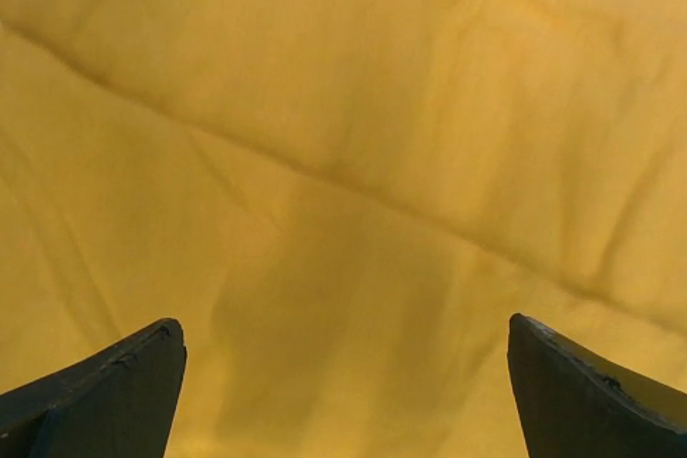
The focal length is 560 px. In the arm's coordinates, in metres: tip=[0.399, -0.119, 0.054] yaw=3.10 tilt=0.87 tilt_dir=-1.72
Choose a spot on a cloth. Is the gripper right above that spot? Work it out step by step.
Cloth: pixel (337, 143)
Where the gripper would land: (330, 317)
Offset right in the picture ≈ 0.002 m
Offset up in the picture ≈ 0.056 m
Picture right, in the arm's axes = (cos(yaw), sin(yaw)) = (cos(3.10), sin(3.10)) = (-0.999, 0.042)
Picture up, in the arm's axes = (-sin(yaw), cos(yaw)) = (-0.042, -0.999)
Move = offset right × picture right + offset up × picture up = 0.002 × (-0.999, 0.042) + 0.056 × (-0.042, -0.999) = (-0.004, -0.056) m
New position = tip + move = (0.399, -0.119) + (-0.004, -0.056) = (0.395, -0.175) m
Length of the move = √((-0.004)² + (-0.056)²) = 0.056 m
Lined up (within 0.02 m)? 0.056 ≥ 0.02, so no
